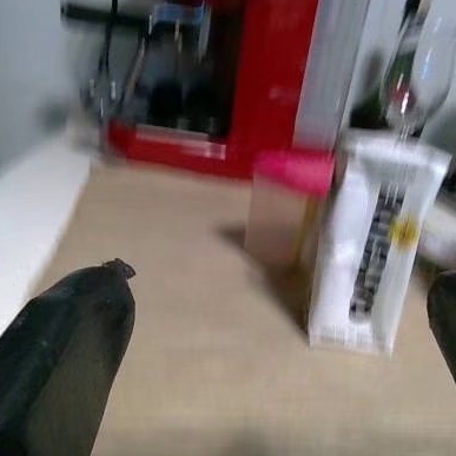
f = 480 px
Q1. If this photo were placed immediately to the right of another photo, would the thin packet at pixel (389,185) be closer to the join than to this photo's outer edge?
A1. No.

Q2. Towing the bottle at pixel (365,116) and the thin packet at pixel (389,185) away from the lens together, is the thin packet at pixel (389,185) the trailing one?
A2. Yes.

Q3. Would a stick that only spans the distance from the camera to the bottle at pixel (365,116) be long enough to touch the thin packet at pixel (389,185) from the camera?
A3. Yes.

